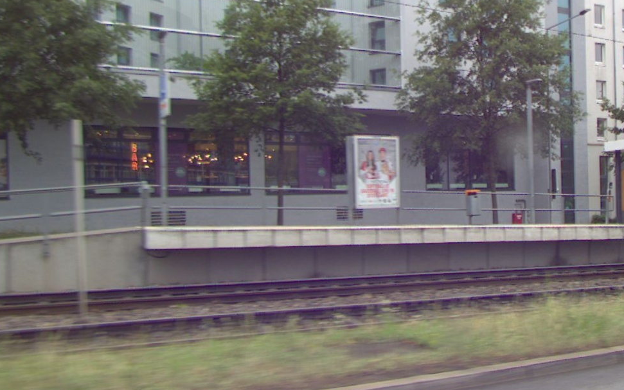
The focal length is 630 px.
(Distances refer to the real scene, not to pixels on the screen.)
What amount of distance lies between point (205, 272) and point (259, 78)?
1451 centimetres

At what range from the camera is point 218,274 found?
45.4 ft

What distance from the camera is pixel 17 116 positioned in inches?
892

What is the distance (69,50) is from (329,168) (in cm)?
1649

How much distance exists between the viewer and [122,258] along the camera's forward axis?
13.2m

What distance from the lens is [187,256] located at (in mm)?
13647

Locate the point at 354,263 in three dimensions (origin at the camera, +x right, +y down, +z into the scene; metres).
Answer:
(1.03, 1.54, 14.92)

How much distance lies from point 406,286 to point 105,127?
25.6 meters

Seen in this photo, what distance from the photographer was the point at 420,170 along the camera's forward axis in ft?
133

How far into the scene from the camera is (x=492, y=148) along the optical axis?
34780mm

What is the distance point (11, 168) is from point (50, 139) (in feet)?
6.93

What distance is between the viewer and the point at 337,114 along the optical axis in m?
27.8

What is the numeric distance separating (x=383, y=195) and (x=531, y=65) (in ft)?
53.0

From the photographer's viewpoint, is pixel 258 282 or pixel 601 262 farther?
pixel 601 262

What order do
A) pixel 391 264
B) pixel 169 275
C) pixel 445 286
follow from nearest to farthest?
pixel 445 286 < pixel 169 275 < pixel 391 264

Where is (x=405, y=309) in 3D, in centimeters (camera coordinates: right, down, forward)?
(145, 170, 967)

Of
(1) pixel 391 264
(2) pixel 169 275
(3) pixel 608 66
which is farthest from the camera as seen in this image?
(3) pixel 608 66

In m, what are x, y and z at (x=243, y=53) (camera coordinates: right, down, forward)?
(-2.75, -5.65, 27.05)

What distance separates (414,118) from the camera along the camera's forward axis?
34.7 meters

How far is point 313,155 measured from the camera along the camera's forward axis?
125 ft

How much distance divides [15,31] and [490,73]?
2192 cm

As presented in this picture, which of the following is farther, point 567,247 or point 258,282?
point 567,247

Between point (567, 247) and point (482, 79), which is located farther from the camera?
point (482, 79)
